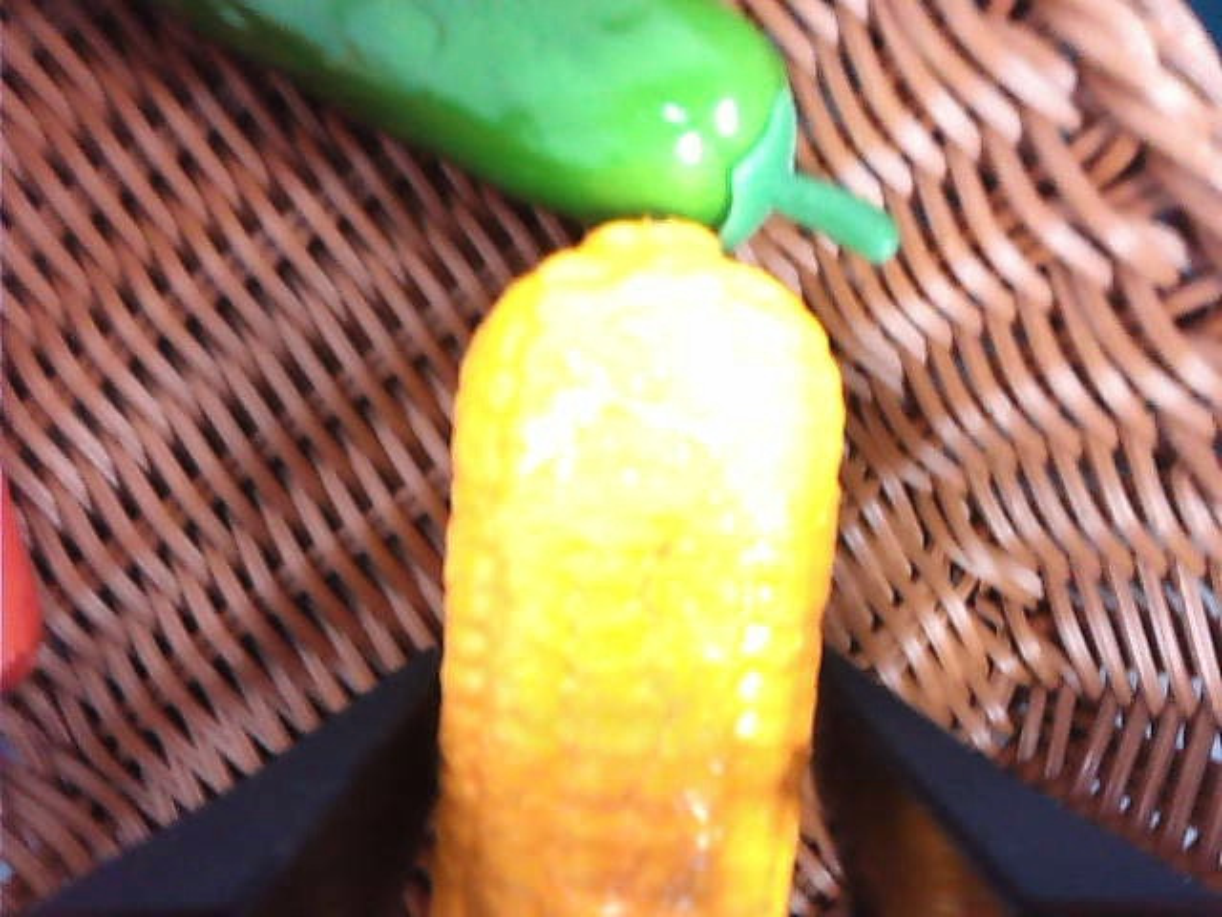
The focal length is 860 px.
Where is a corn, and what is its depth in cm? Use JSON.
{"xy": [640, 575], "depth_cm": 9.0}
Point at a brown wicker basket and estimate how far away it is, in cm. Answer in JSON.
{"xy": [231, 480], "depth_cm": 13.8}
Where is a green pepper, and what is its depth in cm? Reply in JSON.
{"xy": [518, 86], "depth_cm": 10.9}
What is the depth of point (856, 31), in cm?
11.2
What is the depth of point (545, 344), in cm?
9.2
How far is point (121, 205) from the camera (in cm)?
13.6
